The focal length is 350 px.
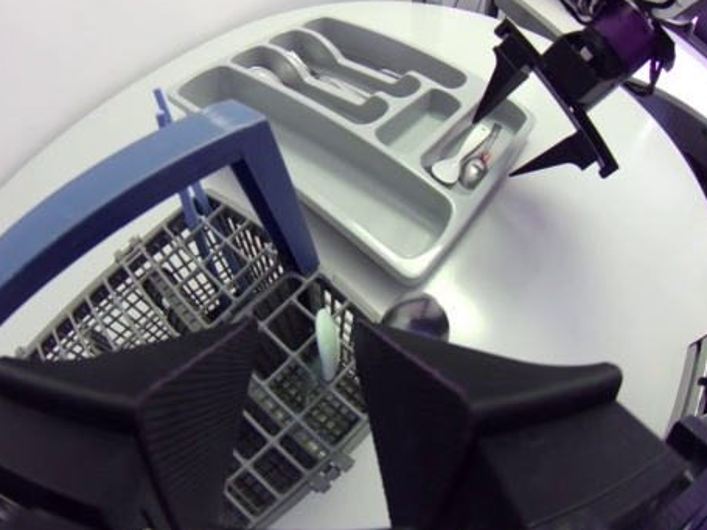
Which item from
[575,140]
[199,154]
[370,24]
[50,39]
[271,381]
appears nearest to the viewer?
[199,154]

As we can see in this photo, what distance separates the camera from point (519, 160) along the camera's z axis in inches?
14.36

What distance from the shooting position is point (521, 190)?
1.124ft

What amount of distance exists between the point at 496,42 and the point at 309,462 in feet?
2.291

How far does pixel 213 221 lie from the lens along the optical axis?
16.9cm

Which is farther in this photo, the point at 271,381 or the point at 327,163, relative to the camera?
the point at 327,163

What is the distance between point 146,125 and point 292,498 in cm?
47.8

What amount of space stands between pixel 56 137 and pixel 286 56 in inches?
16.66

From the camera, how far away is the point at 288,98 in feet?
1.107

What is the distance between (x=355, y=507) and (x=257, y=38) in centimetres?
67.7

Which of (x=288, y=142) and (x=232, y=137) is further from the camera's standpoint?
(x=288, y=142)

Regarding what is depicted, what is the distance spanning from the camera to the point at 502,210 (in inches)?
12.95

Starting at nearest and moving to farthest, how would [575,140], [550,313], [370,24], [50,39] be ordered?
[575,140] → [550,313] → [50,39] → [370,24]

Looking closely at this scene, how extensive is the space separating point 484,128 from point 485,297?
0.708ft

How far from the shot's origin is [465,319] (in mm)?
274

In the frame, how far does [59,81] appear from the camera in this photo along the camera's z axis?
1.170 feet

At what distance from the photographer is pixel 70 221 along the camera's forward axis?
5.4 cm

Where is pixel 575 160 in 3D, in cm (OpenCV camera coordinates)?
(19.1, -8.1, 24.6)

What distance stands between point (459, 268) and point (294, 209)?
212mm

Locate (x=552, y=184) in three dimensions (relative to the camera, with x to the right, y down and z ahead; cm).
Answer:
(23.0, -8.5, 35.0)

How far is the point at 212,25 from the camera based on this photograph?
1.722 ft

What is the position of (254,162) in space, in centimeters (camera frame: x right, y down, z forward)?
(-2.6, -2.7, 8.9)

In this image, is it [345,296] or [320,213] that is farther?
[320,213]
